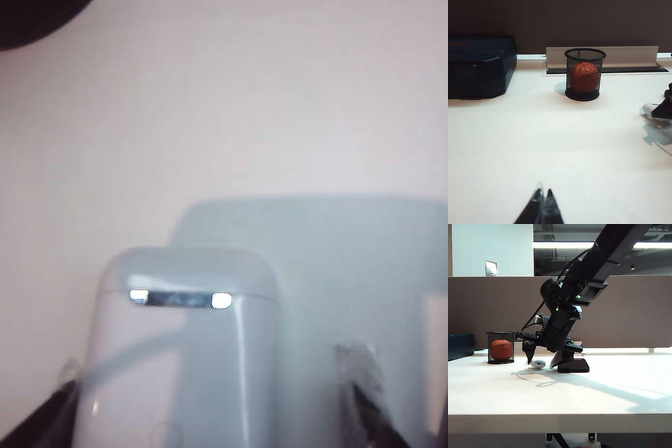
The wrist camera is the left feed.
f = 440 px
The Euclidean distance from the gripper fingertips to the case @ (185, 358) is 0.009 m.
